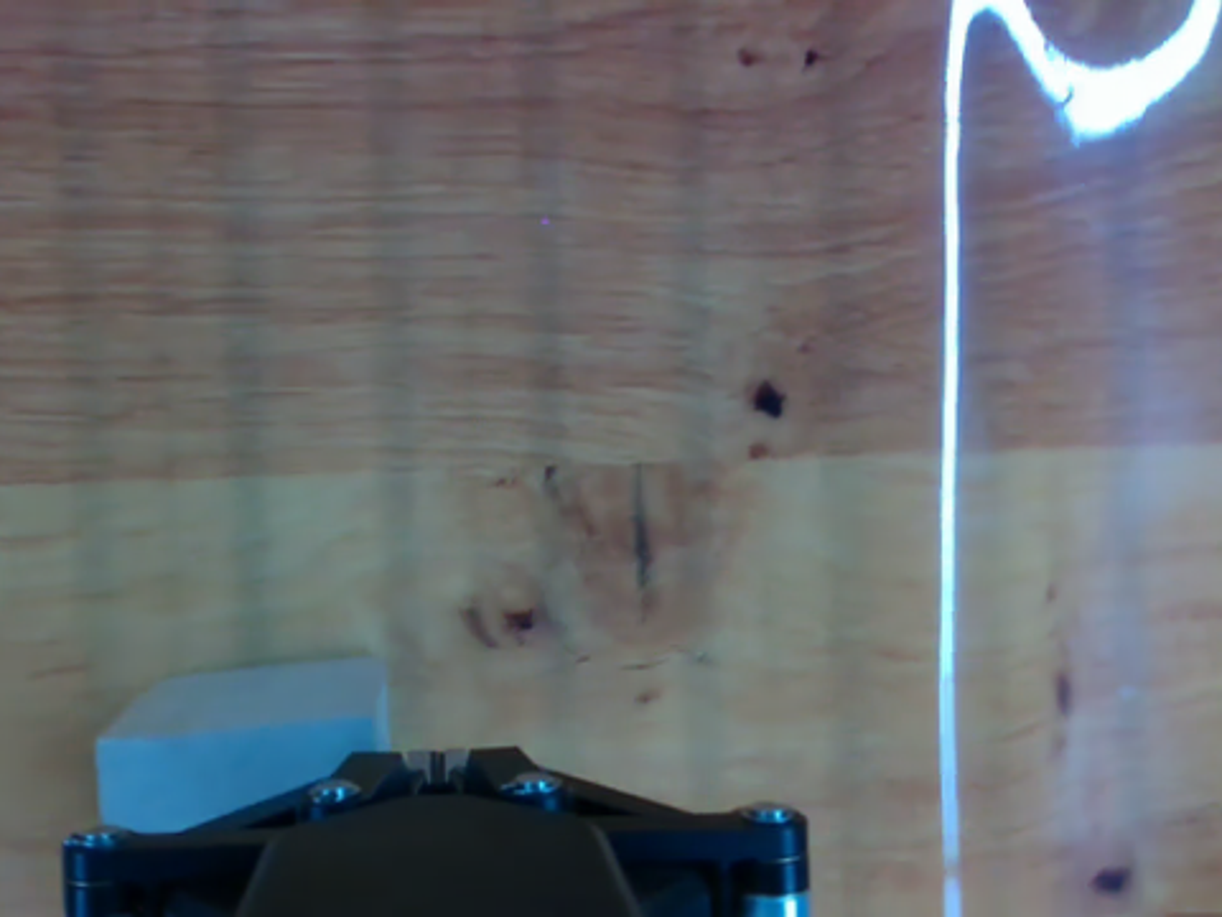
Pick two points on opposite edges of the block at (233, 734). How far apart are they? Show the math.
Actual span ≈ 6.7 cm
Opposite edges: (99, 779), (386, 684)
Apparent span = √((386 − 99)² + (779 − 684)²) = 302 px
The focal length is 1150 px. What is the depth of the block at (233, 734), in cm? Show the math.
Depth = focal length × actual span / apparent span = 1150 × 6.7 / 302 = 25.5 cm
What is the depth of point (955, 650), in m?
0.321
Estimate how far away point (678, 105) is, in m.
0.309
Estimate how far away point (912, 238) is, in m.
0.315
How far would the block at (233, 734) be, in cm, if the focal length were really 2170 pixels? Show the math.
Depth = focal length × actual span / apparent span = 2170 × 6.7 / 302 = 48.1 cm
